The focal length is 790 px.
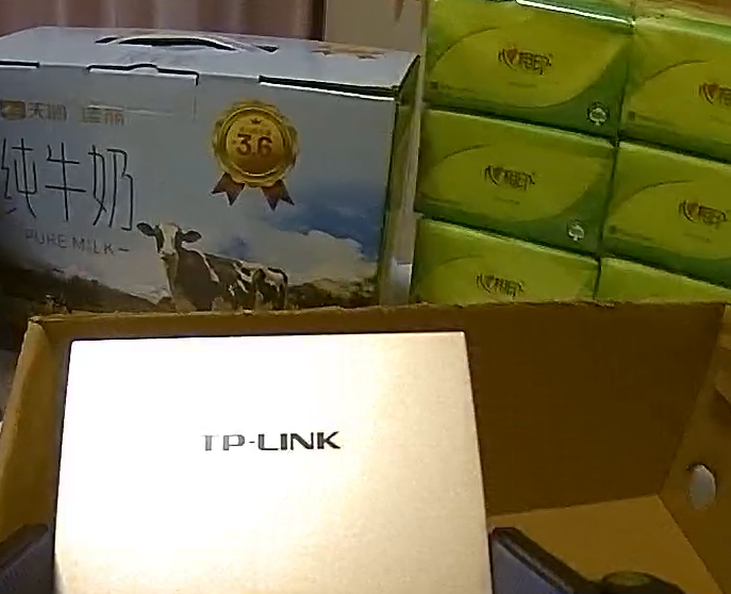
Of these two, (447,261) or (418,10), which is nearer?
(447,261)

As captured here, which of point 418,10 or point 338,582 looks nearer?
point 338,582

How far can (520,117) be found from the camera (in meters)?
0.496

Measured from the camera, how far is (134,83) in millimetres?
399

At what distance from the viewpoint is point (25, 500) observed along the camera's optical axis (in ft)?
0.754

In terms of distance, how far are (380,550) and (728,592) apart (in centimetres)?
31.4

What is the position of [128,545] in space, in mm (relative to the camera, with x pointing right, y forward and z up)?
(-42, 132, -44)

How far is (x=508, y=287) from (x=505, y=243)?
0.033 m

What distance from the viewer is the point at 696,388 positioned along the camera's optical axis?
15.46 inches

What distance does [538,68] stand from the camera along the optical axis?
478 millimetres

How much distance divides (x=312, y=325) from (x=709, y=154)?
0.298m

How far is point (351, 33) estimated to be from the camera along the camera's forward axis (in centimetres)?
121.3

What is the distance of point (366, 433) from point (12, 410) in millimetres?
153

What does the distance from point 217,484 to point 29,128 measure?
0.350 metres

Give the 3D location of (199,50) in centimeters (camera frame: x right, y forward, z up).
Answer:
(-9.2, 43.2, 14.2)

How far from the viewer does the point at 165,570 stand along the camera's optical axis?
130mm

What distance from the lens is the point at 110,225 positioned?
17.29 inches

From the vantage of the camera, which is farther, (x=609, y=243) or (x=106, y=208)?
(x=609, y=243)

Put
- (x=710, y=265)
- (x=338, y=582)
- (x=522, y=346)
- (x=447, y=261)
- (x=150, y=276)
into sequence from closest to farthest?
(x=338, y=582), (x=522, y=346), (x=150, y=276), (x=710, y=265), (x=447, y=261)

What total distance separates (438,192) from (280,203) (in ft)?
0.507

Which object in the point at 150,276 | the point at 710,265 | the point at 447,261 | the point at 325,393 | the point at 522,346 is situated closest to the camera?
the point at 325,393

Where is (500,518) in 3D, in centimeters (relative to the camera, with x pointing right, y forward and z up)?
(7.3, 40.6, -11.6)

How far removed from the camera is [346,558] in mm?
135
